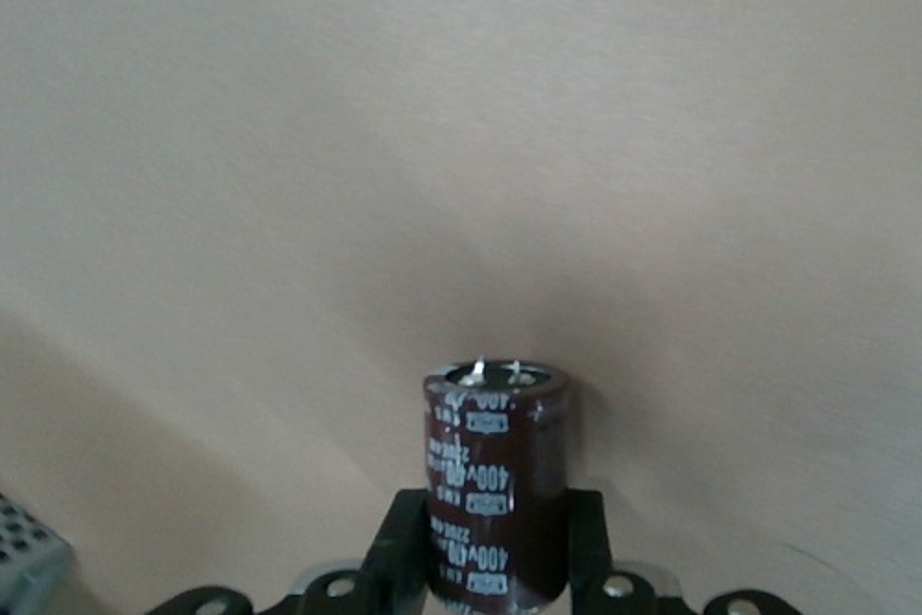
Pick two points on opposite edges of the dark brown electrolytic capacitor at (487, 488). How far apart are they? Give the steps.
True size: about 2.7 cm
Opposite edges: (429, 488), (566, 488)
Size in pixels = 566 - 429 = 137 px
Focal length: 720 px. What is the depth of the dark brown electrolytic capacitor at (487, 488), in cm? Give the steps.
Distance from the camera = focal length * true size / size in pixels = 720 * 2.7 / 137 = 14.2 cm
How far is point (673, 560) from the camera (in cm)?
17.1
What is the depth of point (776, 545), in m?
0.167
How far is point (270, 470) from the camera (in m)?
0.183
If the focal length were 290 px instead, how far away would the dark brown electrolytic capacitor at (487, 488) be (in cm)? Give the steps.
Distance from the camera = focal length * true size / size in pixels = 290 * 2.7 / 137 = 5.7 cm
